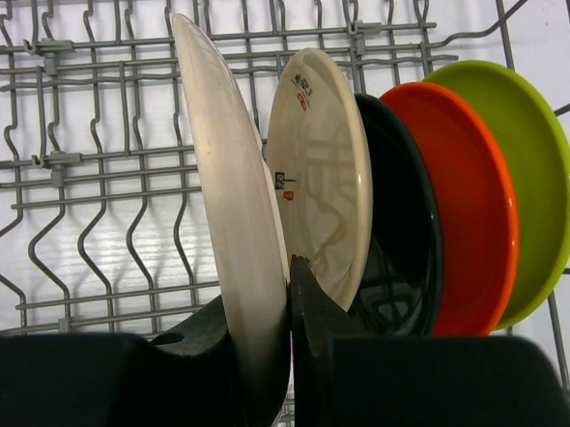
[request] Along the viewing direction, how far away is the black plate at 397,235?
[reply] 16.5 centimetres.
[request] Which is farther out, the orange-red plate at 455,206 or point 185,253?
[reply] Point 185,253.
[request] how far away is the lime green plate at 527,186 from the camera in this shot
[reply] 16.5 centimetres.
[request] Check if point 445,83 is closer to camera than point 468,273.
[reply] No.
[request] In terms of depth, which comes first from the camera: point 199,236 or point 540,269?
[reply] Point 540,269.
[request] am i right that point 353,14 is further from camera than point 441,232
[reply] Yes.
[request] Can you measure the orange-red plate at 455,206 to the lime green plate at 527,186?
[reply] 3.1 centimetres.
